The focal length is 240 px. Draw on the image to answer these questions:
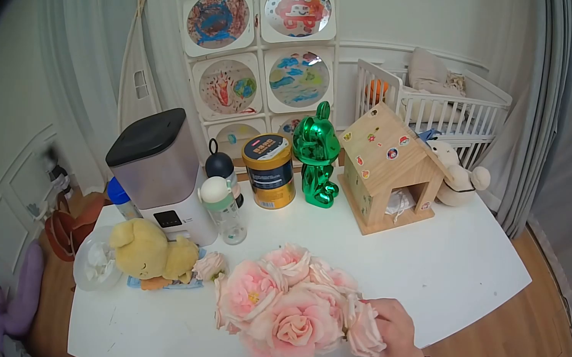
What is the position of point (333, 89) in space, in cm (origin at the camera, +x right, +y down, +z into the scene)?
(31.7, -62.3, 153.8)

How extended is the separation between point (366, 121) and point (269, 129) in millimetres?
1207

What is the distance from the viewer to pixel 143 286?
0.462 meters

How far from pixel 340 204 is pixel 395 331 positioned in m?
0.466

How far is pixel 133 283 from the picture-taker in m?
0.491

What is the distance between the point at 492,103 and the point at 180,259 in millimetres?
1907

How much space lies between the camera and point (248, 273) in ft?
0.823

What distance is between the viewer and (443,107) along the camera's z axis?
1134mm

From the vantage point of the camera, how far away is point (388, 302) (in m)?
0.231

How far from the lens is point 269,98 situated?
5.124 feet

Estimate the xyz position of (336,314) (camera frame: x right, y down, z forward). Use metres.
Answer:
(0.053, 0.151, 0.227)

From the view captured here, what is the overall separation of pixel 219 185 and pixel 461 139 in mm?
1599

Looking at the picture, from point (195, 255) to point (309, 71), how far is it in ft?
4.537

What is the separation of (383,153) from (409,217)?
0.703 ft

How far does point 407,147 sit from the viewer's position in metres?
0.445

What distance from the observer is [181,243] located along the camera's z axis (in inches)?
19.30

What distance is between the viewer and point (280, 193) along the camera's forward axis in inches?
24.83

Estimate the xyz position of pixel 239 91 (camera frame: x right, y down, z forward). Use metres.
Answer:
(-0.330, -0.591, 1.518)

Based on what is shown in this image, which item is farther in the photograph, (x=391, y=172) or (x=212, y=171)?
(x=212, y=171)
